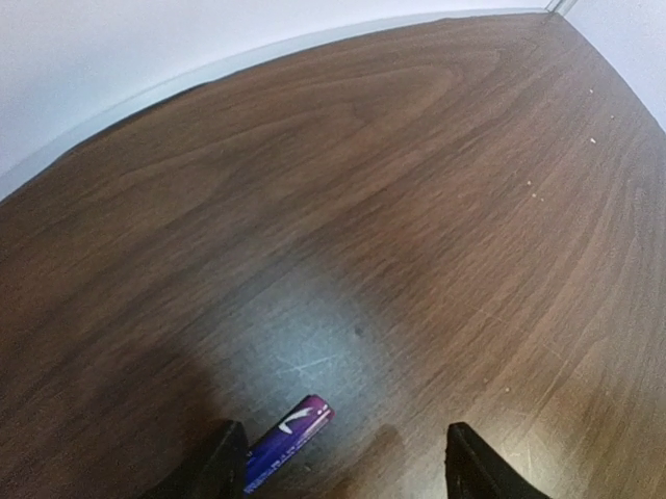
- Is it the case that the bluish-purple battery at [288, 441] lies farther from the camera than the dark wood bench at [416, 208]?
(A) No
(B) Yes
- (A) No
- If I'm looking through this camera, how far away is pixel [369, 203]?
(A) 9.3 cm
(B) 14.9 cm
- (B) 14.9 cm
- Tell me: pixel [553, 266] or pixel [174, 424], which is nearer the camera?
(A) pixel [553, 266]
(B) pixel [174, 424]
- (B) pixel [174, 424]
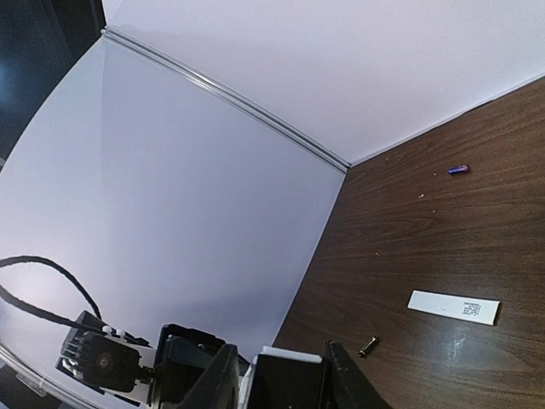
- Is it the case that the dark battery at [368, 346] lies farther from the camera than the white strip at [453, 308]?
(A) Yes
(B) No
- (A) Yes
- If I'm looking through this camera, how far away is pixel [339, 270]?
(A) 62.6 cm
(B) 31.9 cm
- (A) 62.6 cm
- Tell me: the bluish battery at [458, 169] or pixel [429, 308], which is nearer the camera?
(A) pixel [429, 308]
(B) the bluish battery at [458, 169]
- (A) pixel [429, 308]
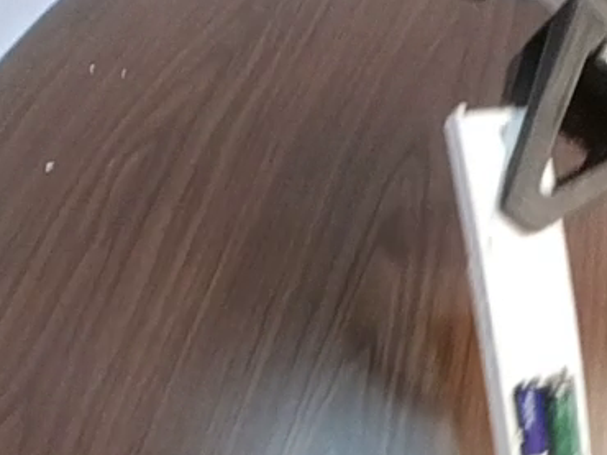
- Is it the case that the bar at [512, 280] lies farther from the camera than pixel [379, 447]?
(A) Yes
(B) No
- (B) No
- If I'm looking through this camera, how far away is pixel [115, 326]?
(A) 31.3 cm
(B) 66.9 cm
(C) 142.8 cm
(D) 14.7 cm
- (A) 31.3 cm
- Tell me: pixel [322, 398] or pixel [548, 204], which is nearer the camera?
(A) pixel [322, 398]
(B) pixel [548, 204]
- (B) pixel [548, 204]
